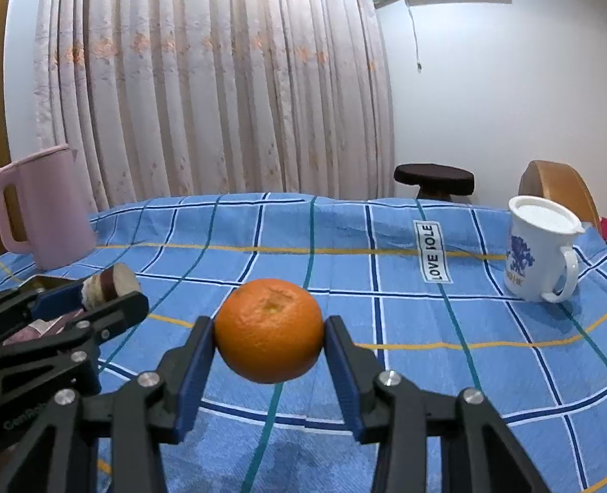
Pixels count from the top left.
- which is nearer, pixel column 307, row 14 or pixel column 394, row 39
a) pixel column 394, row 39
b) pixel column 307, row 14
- b
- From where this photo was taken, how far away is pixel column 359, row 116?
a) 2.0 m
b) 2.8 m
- a
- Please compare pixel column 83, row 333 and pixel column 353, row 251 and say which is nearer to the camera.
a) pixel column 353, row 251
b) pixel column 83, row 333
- b
